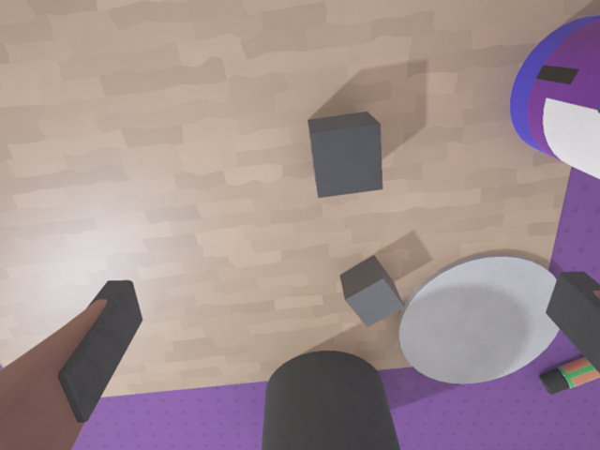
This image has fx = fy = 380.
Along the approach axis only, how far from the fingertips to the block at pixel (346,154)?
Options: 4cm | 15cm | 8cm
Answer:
8cm
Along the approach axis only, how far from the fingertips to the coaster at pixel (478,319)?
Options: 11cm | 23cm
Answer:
11cm
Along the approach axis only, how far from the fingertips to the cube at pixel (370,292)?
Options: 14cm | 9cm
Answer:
9cm
